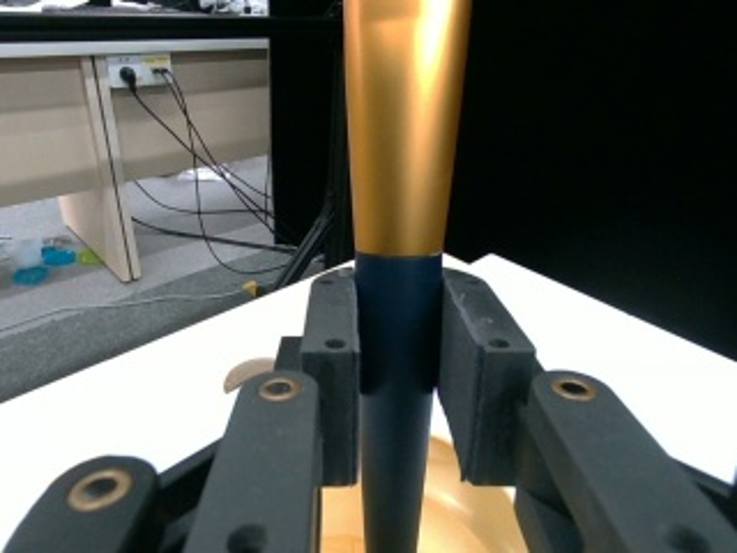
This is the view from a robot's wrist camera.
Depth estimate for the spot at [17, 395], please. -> 1.22 m.
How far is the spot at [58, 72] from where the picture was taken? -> 1.28 m.
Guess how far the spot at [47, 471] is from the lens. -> 0.27 m.
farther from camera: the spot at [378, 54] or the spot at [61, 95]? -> The spot at [61, 95].
